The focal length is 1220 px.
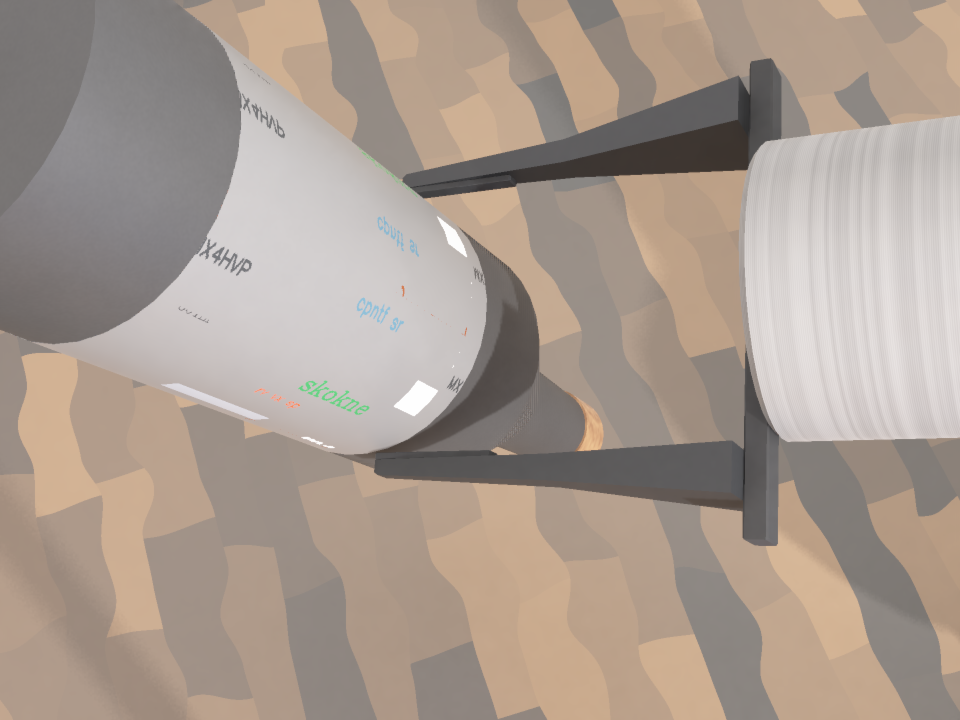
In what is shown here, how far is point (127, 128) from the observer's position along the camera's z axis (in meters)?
0.210

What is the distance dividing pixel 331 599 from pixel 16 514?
15.5 cm

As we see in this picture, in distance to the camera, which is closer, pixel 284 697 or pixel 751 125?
pixel 751 125

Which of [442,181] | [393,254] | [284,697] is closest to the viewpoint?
[393,254]

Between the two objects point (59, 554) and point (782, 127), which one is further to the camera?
point (782, 127)

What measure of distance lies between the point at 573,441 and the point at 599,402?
0.148 m

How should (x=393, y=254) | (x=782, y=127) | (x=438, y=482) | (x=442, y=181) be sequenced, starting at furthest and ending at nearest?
1. (x=782, y=127)
2. (x=438, y=482)
3. (x=442, y=181)
4. (x=393, y=254)

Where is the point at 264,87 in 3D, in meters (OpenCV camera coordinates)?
(-0.045, -0.057, 0.254)

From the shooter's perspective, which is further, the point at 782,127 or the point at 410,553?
the point at 782,127

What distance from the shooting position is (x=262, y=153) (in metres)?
0.243

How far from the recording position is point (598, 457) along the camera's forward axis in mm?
296

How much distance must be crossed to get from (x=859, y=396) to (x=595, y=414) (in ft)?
0.692

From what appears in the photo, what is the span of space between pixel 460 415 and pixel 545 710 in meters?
0.230

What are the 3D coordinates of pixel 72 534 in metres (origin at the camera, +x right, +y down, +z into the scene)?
(-0.188, 0.081, 0.561)

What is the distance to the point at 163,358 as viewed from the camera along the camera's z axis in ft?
0.835

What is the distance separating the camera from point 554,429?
1.416ft

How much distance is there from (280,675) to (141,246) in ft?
1.127

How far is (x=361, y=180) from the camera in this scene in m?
0.280

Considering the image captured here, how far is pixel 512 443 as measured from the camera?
1.382 feet

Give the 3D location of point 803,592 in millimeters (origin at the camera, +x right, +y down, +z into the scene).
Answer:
(145, 104, 546)

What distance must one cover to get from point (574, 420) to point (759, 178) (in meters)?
0.188

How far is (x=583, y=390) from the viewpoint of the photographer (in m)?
0.599

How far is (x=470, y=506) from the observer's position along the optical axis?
0.568 metres
